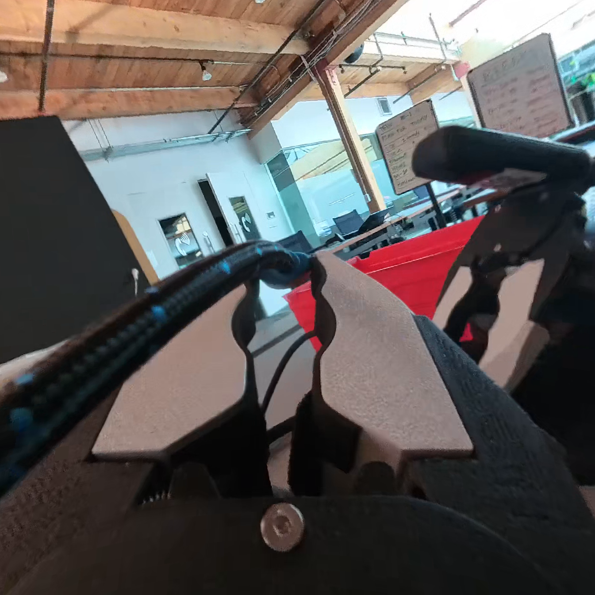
In the depth comparison of point (470, 228) and point (246, 511), the closer one is point (246, 511).
Point (519, 256) and point (246, 511) are 24.4 cm apart.
Point (211, 257) sits 8.0 cm from the camera.
